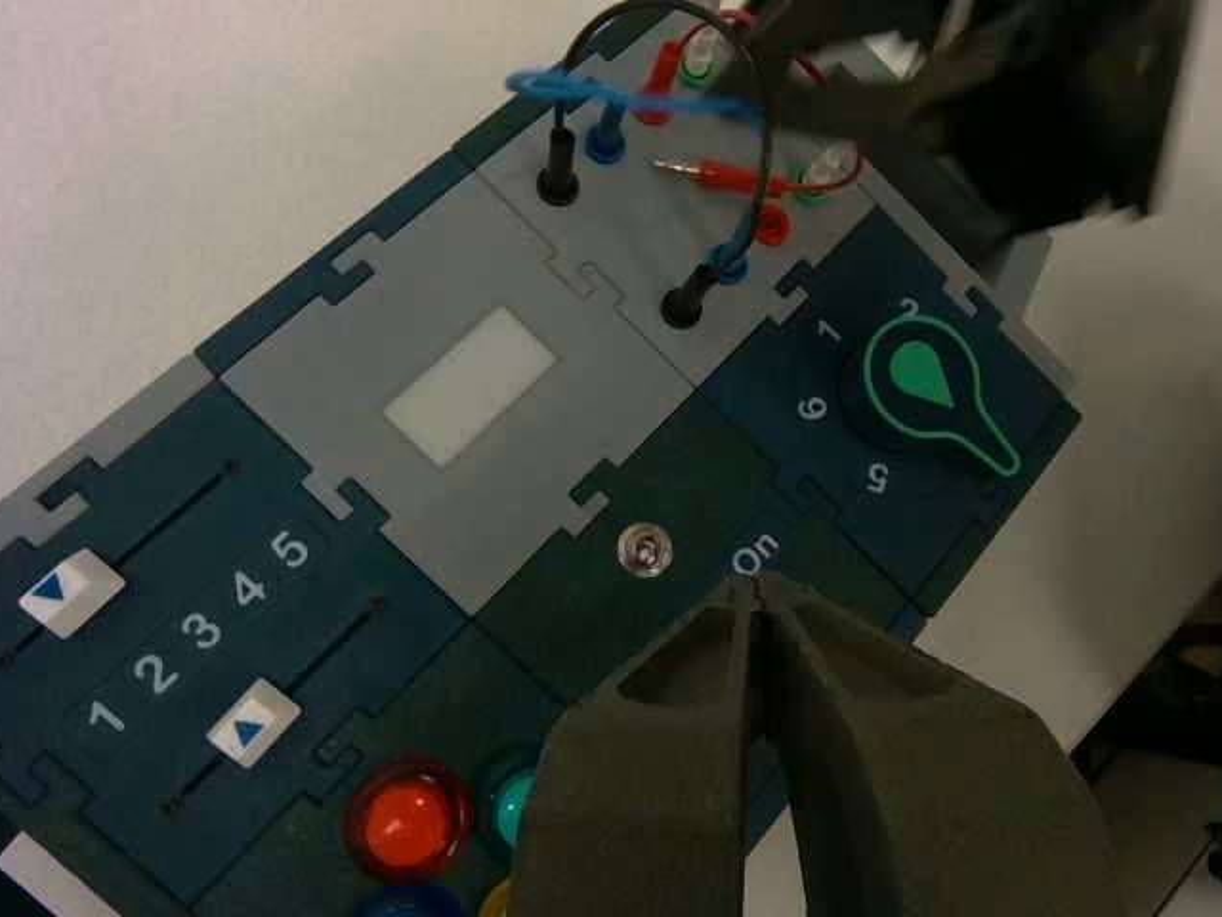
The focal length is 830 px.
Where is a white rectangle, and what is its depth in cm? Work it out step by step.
Location: (470, 388)
Edges: (410, 441), (528, 330)
Size in the image = sqrt((528 - 410)**2 + (441 - 330)**2) = 162 px
True size ~ 4.9 cm
Distance from the camera = focal length * true size / size in the image = 830 * 4.9 / 162 = 25.1 cm
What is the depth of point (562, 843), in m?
0.070
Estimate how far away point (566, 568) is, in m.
0.249
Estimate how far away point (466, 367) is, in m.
0.252
